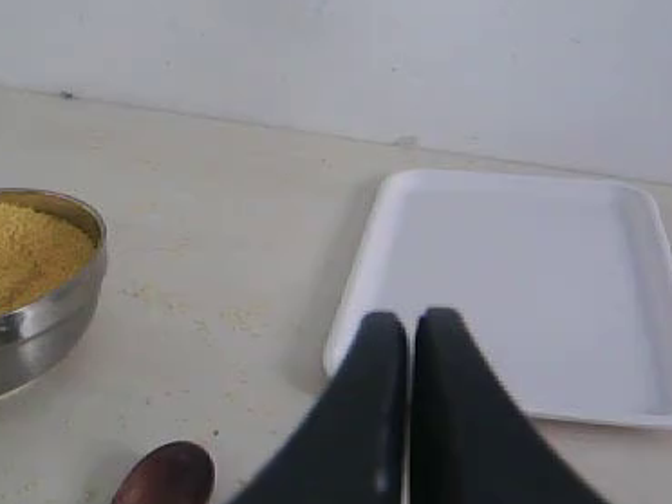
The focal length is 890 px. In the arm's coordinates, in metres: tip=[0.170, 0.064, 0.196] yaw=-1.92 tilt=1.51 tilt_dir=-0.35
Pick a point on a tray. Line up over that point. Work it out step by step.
Tray: at (519, 282)
Going straight down, the gripper lands: below the image
Error right in the image ≈ 0.068 m
Error up in the image ≈ 0.368 m
Image right, in the arm's axes = (cos(yaw), sin(yaw)) = (cos(-1.92), sin(-1.92)) = (-0.342, -0.940)
Image up, in the arm's axes = (-sin(yaw), cos(yaw)) = (0.940, -0.342)
Move = error right · image right + error up · image up = 0.068 · (-0.342, -0.940) + 0.368 · (0.940, -0.342) = (0.323, -0.190) m
New position = tip + move = (0.170, 0.064) + (0.323, -0.190) = (0.493, -0.126) m
Distance to move = √(0.323² + (-0.190)²) = 0.375 m
Lined up to begin with (within 0.02 m)? 0.375 ≥ 0.02, so no
